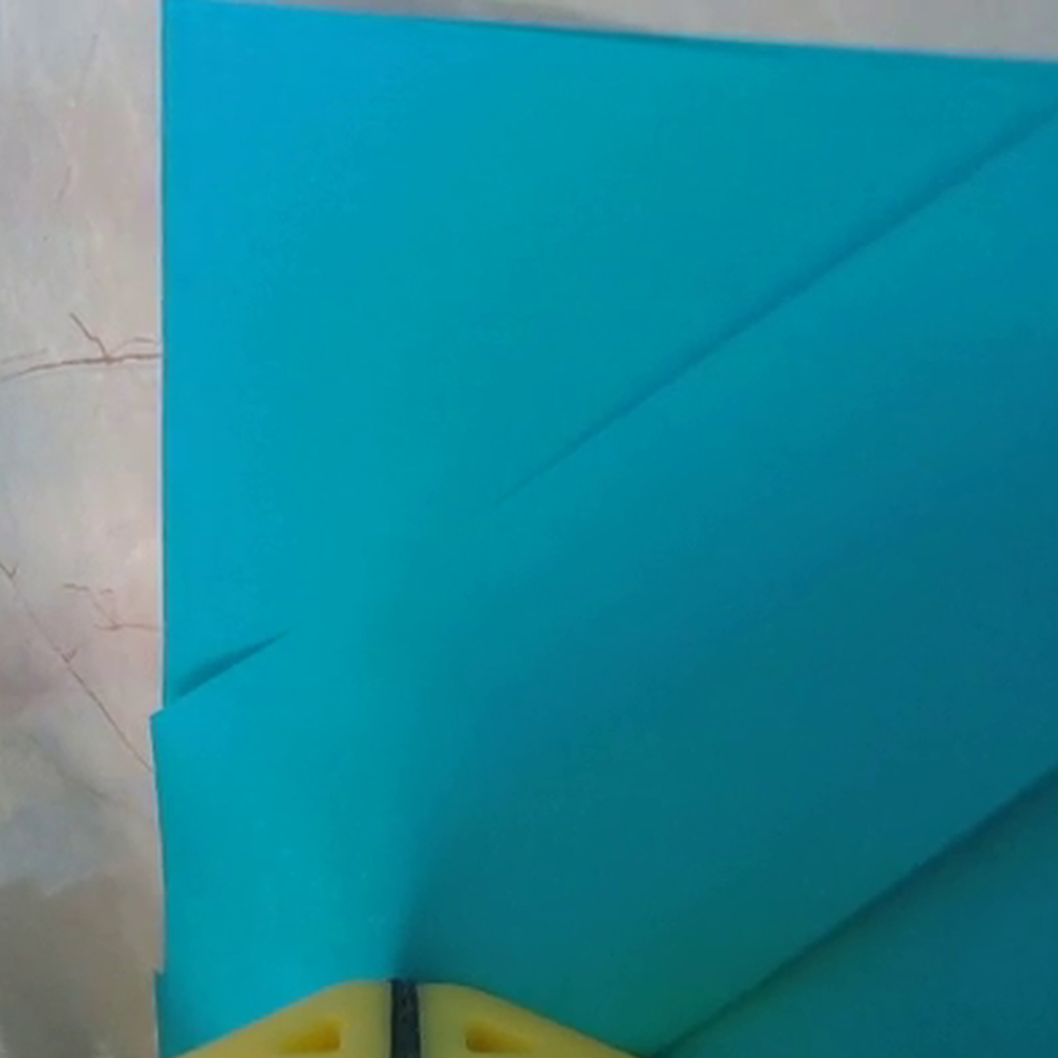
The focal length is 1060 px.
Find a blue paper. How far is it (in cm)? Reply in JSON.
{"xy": [603, 751], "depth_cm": 7.1}
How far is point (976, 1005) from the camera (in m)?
0.057
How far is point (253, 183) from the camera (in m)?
0.083
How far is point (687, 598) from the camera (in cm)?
6.3
